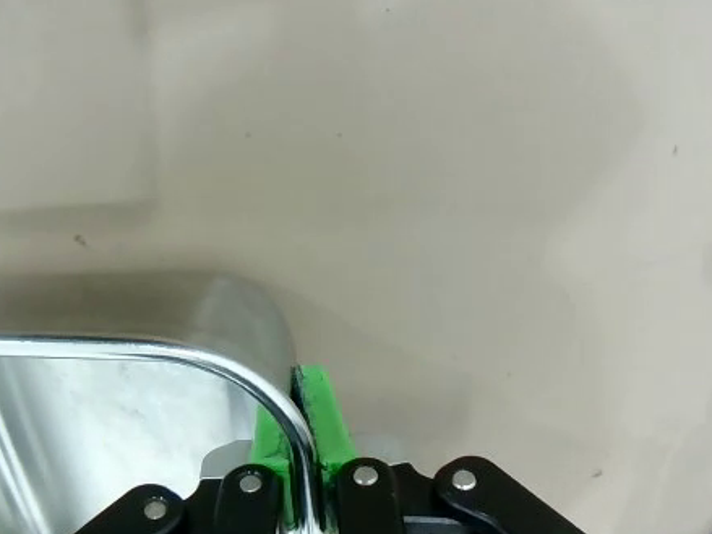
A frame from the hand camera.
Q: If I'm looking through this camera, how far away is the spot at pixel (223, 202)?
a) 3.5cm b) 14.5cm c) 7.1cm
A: b)
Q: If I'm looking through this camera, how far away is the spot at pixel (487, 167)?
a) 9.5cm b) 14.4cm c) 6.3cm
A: b)
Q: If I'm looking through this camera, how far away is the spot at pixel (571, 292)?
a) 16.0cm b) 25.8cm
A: a)
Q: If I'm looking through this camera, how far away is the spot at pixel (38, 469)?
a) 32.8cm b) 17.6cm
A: b)
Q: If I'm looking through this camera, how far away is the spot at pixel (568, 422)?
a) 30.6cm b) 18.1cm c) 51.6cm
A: b)
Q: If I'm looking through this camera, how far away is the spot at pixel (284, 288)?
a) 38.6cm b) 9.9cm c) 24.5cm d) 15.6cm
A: d)
